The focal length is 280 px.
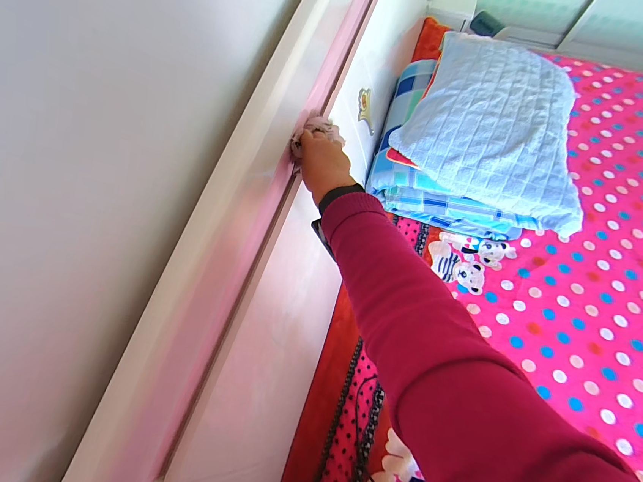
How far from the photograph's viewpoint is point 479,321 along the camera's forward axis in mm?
752

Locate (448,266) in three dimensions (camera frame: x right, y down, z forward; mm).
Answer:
(357, 73, 795)

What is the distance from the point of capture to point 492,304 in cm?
76.4

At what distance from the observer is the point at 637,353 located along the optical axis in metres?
0.699

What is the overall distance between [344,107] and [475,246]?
21.01 inches

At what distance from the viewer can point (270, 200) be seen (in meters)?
0.475

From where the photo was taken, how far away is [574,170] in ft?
3.129

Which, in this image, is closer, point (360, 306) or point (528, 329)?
point (360, 306)

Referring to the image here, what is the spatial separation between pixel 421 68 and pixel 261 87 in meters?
0.707

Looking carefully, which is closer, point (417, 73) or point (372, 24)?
point (417, 73)

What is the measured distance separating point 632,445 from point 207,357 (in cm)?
94.9

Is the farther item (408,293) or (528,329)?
(528,329)

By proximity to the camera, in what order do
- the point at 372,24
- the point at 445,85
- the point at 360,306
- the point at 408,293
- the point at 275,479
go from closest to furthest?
the point at 408,293, the point at 360,306, the point at 275,479, the point at 445,85, the point at 372,24

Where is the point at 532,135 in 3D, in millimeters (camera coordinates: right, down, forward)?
(435, -218, 584)

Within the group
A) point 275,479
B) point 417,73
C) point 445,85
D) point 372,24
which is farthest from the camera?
point 372,24

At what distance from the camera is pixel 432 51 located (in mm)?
1122

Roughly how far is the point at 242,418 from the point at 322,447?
7.30 inches

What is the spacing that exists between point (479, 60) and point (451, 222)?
0.403m

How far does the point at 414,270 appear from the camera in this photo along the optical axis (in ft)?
0.828

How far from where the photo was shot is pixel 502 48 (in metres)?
0.726

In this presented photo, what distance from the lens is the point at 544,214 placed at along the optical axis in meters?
0.576

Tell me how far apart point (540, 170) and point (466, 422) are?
0.595 meters

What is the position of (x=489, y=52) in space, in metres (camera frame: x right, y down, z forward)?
(0.410, -0.462, 0.693)
